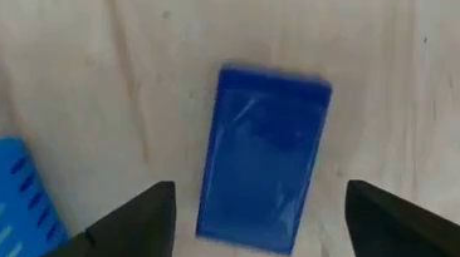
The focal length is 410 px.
> Please estimate the real-world length of the small dark-blue rectangular block seen at (270, 108), taking its longest visible dimension. [cm] Roughly is fine. Answer in JSON.
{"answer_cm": 6}
> how wide the small dark-blue rectangular block seen at (270, 108) is in cm? Roughly is fine. Answer in JSON.
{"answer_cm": 3}
> Estimate the distance between the camera and the small dark-blue rectangular block seen at (270, 108). [cm] Roughly is fine. Answer in JSON.
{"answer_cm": 12}
